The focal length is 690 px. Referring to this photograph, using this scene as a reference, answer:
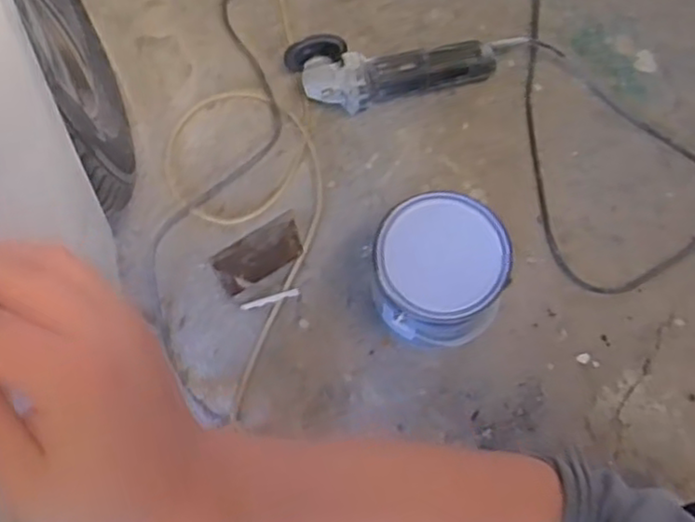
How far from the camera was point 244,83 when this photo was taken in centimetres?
106.1

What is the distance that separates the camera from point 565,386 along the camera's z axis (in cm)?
89.6

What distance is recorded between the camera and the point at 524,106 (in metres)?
1.019

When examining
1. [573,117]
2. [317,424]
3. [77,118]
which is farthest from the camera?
[573,117]

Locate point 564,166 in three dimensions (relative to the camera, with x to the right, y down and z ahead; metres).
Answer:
(0.308, -0.134, 0.982)

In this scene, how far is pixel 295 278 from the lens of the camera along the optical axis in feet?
3.144

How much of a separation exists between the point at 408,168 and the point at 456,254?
0.257 meters

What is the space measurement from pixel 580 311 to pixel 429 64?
40.0 centimetres

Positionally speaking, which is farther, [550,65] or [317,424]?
[550,65]

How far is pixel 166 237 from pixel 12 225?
56.8 centimetres

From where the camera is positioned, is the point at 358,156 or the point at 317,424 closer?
the point at 317,424

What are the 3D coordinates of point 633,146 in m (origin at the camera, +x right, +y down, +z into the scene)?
(0.410, -0.164, 0.989)

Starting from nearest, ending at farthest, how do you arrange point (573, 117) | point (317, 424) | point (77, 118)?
point (77, 118), point (317, 424), point (573, 117)

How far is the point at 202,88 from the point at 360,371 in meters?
0.504

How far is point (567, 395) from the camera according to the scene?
89.2 centimetres

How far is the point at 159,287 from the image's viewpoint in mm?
945

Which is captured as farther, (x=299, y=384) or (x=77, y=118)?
(x=299, y=384)

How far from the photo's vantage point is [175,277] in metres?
0.949

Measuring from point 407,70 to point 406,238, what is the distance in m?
0.309

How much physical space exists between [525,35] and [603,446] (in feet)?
1.956

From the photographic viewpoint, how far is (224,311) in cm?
94.7

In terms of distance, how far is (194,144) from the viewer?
1.029 m

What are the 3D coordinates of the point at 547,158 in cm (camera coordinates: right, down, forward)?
(28.6, -14.6, 98.7)
